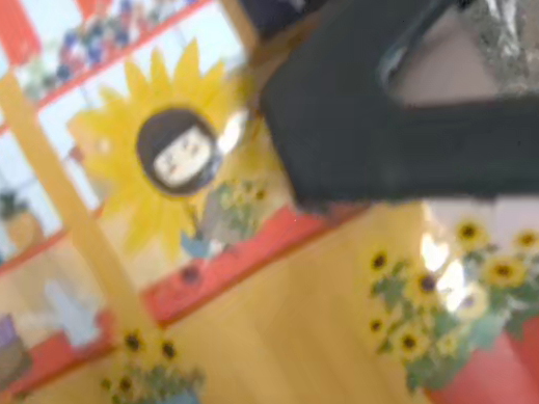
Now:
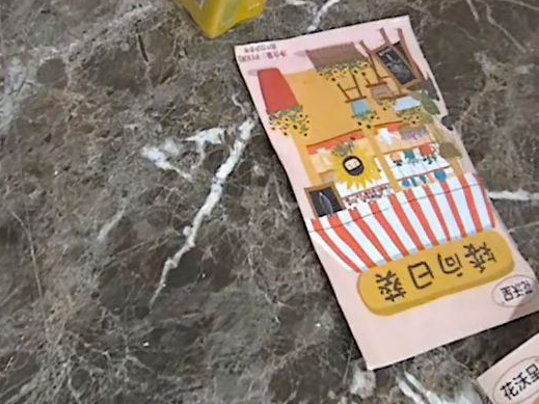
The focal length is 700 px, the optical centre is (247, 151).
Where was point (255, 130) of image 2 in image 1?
out of view
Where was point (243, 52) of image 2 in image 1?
out of view
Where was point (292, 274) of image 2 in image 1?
out of view
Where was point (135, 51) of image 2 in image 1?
out of view
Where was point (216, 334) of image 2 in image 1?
out of view
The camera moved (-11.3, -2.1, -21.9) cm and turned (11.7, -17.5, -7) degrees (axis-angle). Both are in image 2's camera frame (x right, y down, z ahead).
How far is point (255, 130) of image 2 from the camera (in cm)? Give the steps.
Same point in image 1: out of view, so can't triangulate
Depth ≈ 36.2 cm
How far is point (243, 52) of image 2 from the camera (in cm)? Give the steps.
Same point in image 1: out of view, so can't triangulate
Depth ≈ 38.2 cm
